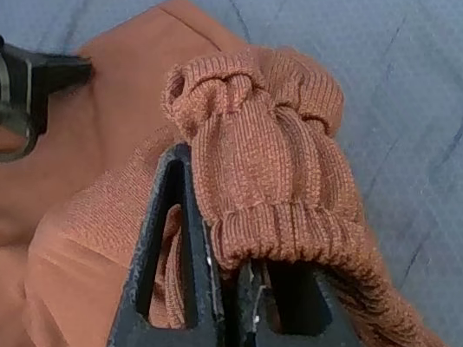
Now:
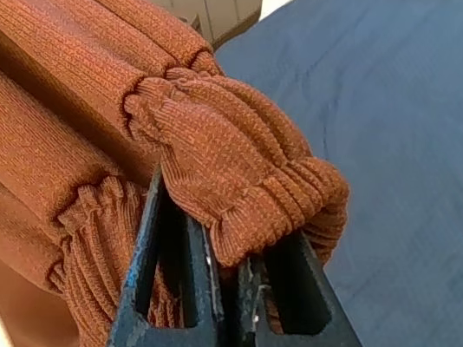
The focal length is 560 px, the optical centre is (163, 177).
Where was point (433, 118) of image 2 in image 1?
out of view
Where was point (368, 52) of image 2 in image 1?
out of view
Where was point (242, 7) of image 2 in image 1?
out of view
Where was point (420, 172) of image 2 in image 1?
out of view
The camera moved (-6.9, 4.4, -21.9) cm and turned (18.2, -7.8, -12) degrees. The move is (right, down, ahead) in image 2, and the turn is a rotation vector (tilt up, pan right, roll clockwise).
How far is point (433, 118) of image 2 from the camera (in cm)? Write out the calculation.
In image 1: out of view, so can't triangulate
Depth: about 67.8 cm
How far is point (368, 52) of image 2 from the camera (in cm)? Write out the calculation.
In image 1: out of view, so can't triangulate
Depth: about 77.9 cm
